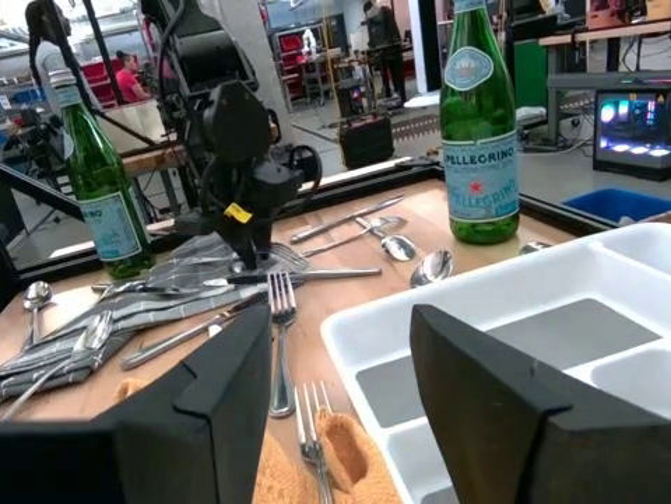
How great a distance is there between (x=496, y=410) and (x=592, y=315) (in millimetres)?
345

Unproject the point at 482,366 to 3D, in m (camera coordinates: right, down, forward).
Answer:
(0.024, 0.018, 0.075)

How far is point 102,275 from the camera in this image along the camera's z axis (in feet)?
2.186

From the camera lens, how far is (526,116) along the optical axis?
16.227 ft

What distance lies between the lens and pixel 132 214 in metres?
0.633

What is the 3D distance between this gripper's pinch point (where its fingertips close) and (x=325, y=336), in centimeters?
24.2

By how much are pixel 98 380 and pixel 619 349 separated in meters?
0.422

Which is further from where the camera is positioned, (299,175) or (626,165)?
(626,165)

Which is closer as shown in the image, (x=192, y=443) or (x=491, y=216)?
(x=192, y=443)

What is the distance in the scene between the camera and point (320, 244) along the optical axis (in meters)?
0.604

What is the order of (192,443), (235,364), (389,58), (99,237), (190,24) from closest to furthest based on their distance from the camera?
1. (192,443)
2. (235,364)
3. (190,24)
4. (99,237)
5. (389,58)

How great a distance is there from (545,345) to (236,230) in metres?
0.336

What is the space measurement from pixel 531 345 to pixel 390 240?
24.5 centimetres

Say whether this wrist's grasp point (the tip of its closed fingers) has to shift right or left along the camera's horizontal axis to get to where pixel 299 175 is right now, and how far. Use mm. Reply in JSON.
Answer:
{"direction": "left", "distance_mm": 42}

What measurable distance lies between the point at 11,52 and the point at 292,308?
5.017 meters

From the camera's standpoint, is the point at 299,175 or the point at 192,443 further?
the point at 299,175

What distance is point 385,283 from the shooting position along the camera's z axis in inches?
18.93

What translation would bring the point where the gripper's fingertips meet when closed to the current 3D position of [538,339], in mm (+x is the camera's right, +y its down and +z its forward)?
(151, 48, 245)

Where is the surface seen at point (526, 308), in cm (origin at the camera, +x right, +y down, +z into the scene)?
(16.0, 4.8, 39.6)

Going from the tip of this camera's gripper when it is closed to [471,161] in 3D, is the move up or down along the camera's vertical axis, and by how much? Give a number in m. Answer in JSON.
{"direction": "up", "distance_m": 0.117}

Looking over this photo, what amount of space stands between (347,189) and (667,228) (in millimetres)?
538

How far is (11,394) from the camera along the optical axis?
1.298 feet

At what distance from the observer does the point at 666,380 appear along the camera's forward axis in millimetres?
272

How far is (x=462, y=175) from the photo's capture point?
52.1 centimetres

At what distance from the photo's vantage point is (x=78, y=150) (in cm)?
57.5

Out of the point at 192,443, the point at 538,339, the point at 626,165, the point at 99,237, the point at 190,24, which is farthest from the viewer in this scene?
the point at 626,165

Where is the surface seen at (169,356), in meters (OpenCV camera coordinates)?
(-0.156, 0.098, 0.417)
